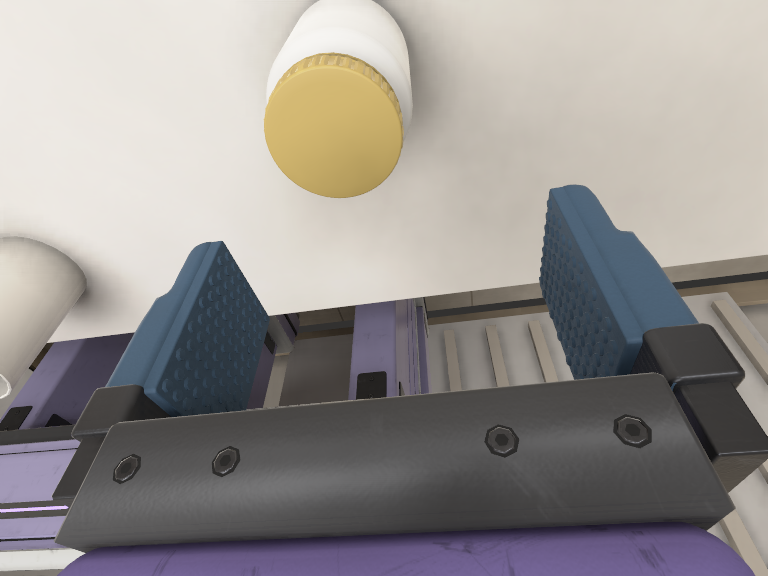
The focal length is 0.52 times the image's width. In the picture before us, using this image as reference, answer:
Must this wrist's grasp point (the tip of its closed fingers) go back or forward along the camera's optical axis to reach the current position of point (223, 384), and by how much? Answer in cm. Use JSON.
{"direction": "back", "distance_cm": 1.8}

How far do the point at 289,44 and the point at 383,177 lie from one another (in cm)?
6.9

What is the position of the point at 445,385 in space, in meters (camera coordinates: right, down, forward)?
(0.193, 0.306, 1.287)

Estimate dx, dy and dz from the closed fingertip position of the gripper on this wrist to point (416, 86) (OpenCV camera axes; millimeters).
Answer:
(19, -117, 124)

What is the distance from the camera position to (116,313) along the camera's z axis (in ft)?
1.365

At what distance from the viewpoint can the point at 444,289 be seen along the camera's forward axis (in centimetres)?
38.5

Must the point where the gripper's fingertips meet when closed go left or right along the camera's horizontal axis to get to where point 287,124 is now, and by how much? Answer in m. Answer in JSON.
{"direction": "left", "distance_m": 0.042}

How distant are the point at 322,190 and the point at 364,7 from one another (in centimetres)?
9.5

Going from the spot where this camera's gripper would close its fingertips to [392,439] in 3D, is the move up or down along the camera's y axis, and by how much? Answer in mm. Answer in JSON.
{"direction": "down", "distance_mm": 31}

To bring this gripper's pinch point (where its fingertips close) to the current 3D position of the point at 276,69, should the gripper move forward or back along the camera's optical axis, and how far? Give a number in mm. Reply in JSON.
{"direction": "forward", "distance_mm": 50}

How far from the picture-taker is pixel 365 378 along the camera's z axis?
1.660ft

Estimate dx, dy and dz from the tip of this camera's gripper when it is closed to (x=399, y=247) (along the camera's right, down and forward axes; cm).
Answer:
(1.2, -2.6, 21.8)

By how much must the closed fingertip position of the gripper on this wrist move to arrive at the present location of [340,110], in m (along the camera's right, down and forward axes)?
(-0.019, -0.064, 0.036)

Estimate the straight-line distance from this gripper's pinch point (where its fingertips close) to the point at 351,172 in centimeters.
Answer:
7.4

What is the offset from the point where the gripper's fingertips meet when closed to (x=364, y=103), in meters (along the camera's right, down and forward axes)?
(-0.009, -0.066, 0.034)

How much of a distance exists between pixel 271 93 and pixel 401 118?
0.180 ft

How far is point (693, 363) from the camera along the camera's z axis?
6.7 cm

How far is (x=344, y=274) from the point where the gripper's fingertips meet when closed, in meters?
0.245

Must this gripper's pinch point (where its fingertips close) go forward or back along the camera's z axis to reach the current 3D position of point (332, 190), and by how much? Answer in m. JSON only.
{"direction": "forward", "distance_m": 0.063}

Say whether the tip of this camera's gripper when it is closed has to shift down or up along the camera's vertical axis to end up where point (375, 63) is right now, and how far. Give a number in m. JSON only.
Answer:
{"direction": "up", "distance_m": 0.087}
